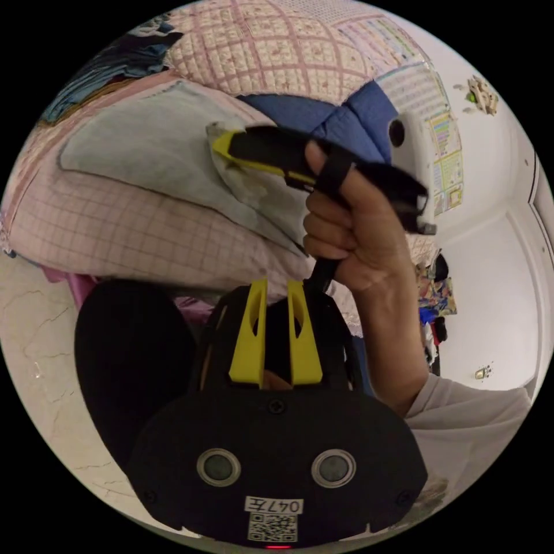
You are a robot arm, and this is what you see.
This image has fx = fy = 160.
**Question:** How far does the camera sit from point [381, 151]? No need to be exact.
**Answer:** ~34 inches

